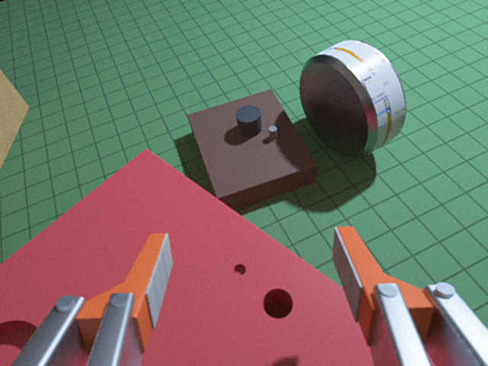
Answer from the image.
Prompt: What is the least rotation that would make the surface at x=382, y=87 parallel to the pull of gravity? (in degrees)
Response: 49 deg

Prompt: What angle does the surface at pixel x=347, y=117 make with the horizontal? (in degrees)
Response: 90 deg

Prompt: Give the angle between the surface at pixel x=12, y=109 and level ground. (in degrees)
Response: 90 deg

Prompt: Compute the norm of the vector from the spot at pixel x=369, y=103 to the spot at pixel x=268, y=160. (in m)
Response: 0.08 m

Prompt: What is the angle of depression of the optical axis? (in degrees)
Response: 53 deg

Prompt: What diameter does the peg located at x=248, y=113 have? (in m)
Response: 0.02 m

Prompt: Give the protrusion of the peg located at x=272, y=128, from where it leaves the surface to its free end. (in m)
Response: 0.01 m

